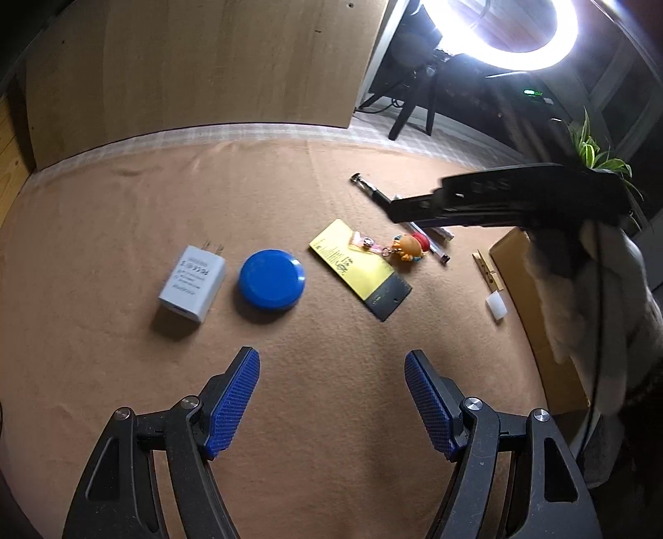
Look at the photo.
Q1. Is the blue lid narrow enough to fit in a gripper that opens to 10 cm?
A1. yes

Q2. in this photo, which way does the wooden clip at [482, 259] have to slide to end up at the white charger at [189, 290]: right or left?
A2. left

Q3. Would getting the white charger to the wooden clip involve moving it closer to the camera or farther from the camera?
A3. farther

